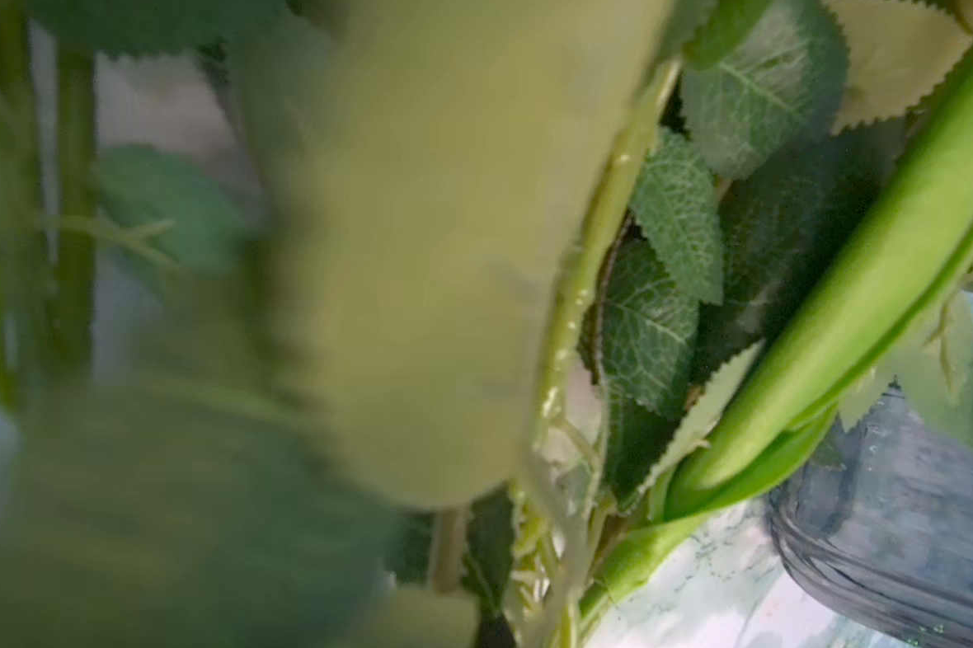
Teleop here, how wide is the broad green leaf near (768, 93) so I can set the jaws? Answer: 0.8 inches
